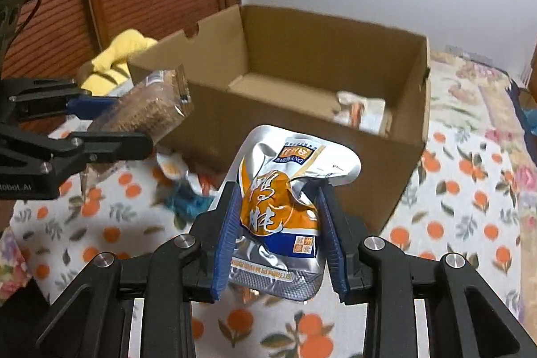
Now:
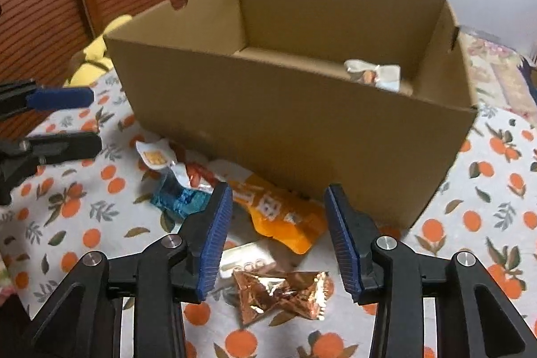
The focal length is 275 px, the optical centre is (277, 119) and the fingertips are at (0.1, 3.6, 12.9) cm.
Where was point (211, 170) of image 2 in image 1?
[218, 180]
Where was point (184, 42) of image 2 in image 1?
[194, 67]
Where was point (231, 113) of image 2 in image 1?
[238, 137]
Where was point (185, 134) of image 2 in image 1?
[195, 150]
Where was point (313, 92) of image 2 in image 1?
[304, 129]
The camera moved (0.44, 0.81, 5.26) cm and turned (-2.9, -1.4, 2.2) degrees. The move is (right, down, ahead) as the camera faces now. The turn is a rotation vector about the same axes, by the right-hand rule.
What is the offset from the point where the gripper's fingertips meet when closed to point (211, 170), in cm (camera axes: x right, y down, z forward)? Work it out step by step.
Same point in image 1: (218, 180)
Lens distortion: small
Without the rotation = (218, 180) rotated by (2.9, 1.4, -2.2) degrees = (228, 167)
Parallax in x = 228 − 211 = 17 px
Pixels from centre = 228 − 277 = -49 px
Depth = (focal length × move right − pixels from centre × move ahead) ÷ parallax = (275 × 0.44 − (-49) × 5.26) ÷ 17 = (121 − (-257.74)) ÷ 17 = 378.74 ÷ 17 = 22.3 cm
Right of the camera ≈ -5.6 cm
Down from the camera ≈ 4.3 cm
Offset = (right, down, depth) − fingertips = (-5.6, 4.3, 22.3) − (0.1, 3.6, 12.9) = (-5.7, 0.7, 9.4) cm
Between the fingers? no
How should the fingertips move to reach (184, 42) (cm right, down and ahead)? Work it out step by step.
Same point in image 1: (194, 67)
Lens distortion: too large to triangulate
Depth by eye ≈ 32.2 cm
Right of the camera ≈ -11.7 cm
Down from the camera ≈ -9.6 cm
Offset = (right, down, depth) − fingertips = (-11.7, -9.6, 32.2) − (0.1, 3.6, 12.9) = (-11.8, -13.2, 19.3) cm
Between the fingers? no
